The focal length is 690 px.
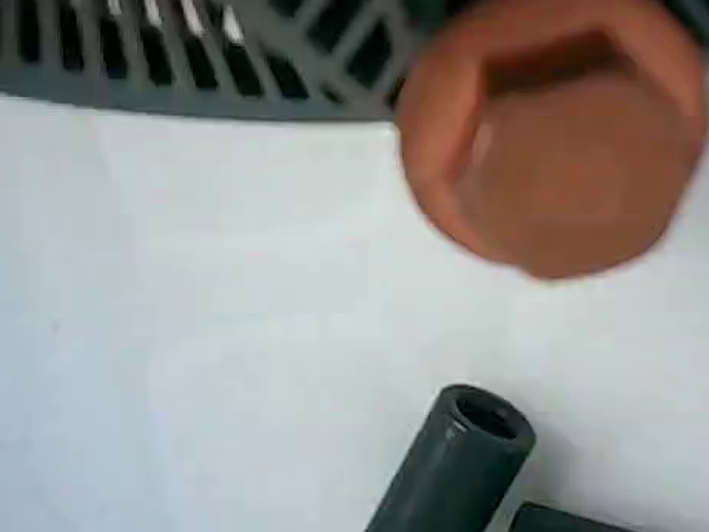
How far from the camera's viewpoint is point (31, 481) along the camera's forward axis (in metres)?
0.210

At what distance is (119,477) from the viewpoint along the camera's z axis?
0.214m

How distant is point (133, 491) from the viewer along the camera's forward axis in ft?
0.703

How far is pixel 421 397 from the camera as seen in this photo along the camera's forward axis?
0.233 metres

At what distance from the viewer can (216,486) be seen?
218 millimetres

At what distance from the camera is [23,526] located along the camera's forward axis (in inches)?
8.17

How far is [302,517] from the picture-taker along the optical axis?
0.221 m

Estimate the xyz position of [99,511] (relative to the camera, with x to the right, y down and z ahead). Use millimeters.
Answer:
(-78, 75, 212)

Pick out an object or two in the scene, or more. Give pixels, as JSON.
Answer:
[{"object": "copper bolt", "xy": [552, 125]}]

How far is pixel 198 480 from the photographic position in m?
0.218

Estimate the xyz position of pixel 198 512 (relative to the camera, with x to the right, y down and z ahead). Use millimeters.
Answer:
(-49, 77, 216)
